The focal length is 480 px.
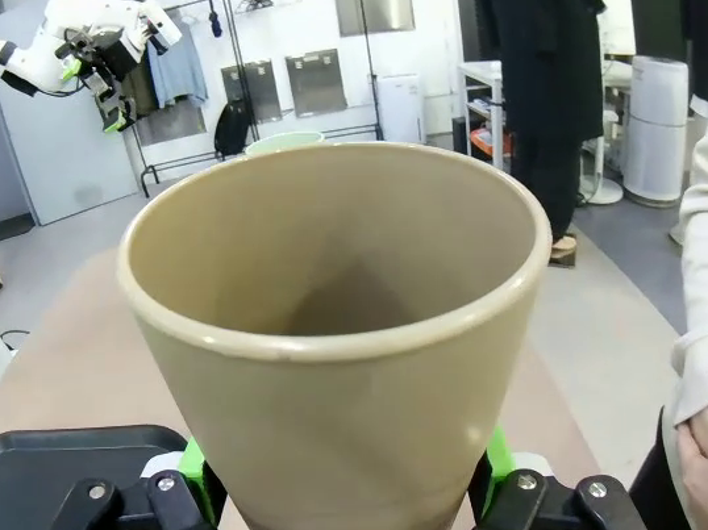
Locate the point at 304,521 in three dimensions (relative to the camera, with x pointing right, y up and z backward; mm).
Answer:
(-10, -52, -87)

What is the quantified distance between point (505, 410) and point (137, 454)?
301 millimetres

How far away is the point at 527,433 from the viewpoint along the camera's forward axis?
0.324 metres

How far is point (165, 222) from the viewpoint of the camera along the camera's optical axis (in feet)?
0.313

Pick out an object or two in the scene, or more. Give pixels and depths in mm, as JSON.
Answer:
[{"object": "brown cup", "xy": [337, 349], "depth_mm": 57}]

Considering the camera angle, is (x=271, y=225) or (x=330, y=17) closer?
(x=271, y=225)

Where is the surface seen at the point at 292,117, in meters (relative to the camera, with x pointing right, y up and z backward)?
(-0.490, 1.194, -3.718)

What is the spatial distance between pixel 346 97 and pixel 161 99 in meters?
1.470

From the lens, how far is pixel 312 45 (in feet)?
11.326

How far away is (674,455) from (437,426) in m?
0.423

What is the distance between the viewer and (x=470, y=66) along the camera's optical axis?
297.4 centimetres

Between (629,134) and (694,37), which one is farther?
(629,134)

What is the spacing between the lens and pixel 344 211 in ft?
0.401

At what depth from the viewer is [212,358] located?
6.0cm

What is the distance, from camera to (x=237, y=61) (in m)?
3.438

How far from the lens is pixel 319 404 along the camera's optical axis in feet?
0.204

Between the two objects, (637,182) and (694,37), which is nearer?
(694,37)

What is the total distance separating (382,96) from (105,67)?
10.564ft
